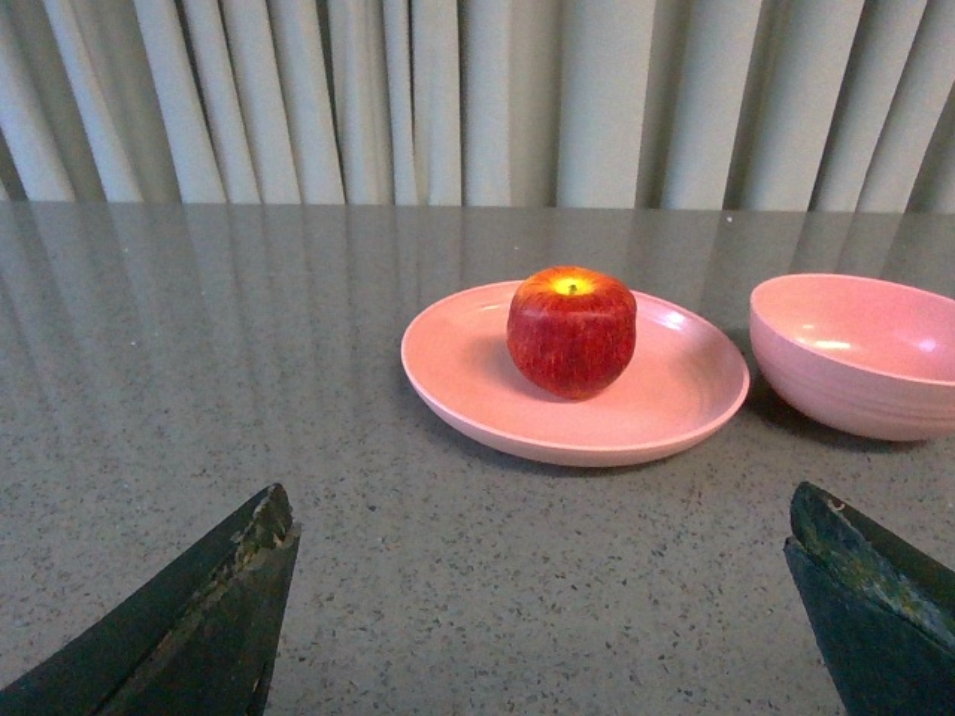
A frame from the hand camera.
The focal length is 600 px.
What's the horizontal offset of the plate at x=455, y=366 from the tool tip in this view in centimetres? 2.1 centimeters to the left
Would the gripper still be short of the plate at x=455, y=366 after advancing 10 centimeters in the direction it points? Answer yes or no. yes
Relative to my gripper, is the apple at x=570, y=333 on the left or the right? right
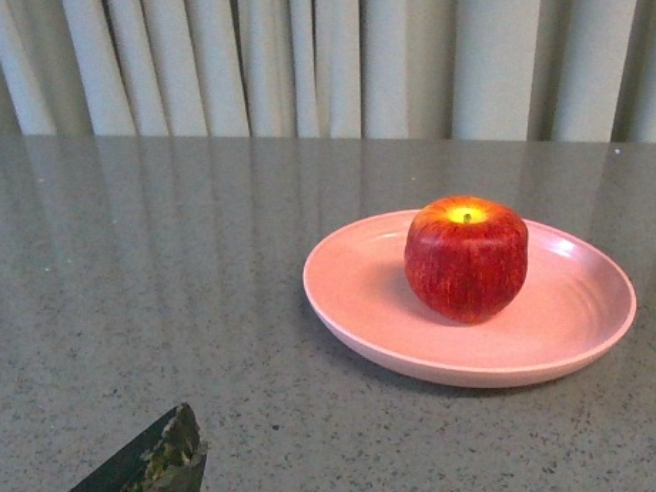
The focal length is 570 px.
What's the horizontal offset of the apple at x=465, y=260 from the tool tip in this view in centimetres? 3.9 centimeters to the right
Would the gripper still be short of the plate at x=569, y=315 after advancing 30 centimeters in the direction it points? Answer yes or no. no
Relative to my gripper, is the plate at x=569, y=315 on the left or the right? right
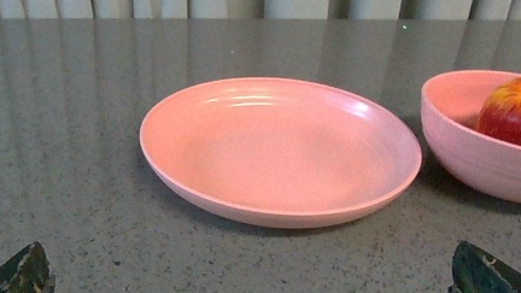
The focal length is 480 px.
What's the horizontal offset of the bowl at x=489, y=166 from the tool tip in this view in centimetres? 16.1 centimeters to the right
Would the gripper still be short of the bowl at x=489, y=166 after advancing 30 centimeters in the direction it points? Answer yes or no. no
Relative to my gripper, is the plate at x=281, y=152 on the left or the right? right
